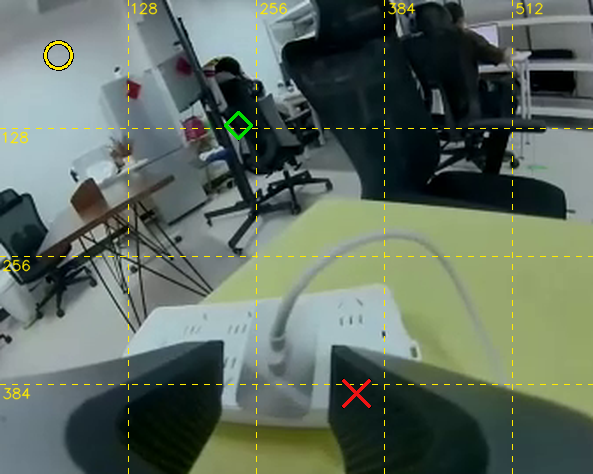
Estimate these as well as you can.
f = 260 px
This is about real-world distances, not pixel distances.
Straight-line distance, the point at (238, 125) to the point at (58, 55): 2.2 m.
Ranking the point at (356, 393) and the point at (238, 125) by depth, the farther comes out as the point at (238, 125).
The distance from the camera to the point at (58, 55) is 1.7 m.
